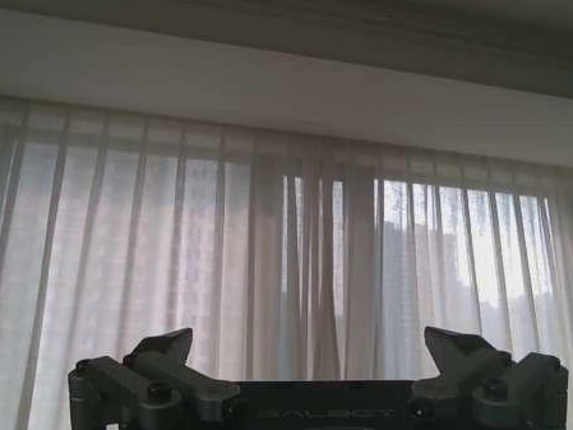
true distance pixel (287, 73) to pixel (46, 35): 0.89 meters.
pixel (248, 361) distance from viewpoint: 2.37 meters.
real distance pixel (158, 234) to pixel (248, 361): 0.75 meters.
pixel (46, 35) range from camera: 1.79 meters.
